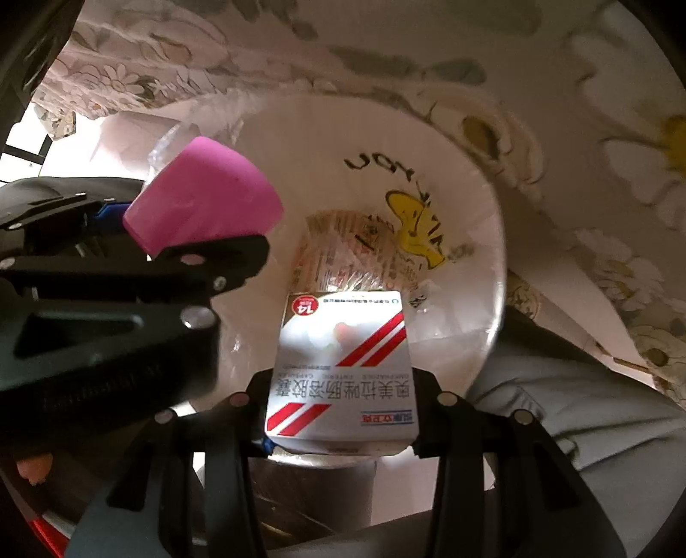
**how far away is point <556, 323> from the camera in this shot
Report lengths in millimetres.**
approx. 352mm

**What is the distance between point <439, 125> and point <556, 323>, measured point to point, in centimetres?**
approx. 42.5cm

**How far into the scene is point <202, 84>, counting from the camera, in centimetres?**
approx. 14.5cm

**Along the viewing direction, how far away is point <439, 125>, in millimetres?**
approx. 123mm

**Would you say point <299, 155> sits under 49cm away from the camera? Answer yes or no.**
yes

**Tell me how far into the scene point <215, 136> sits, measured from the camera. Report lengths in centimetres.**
approx. 15.0cm

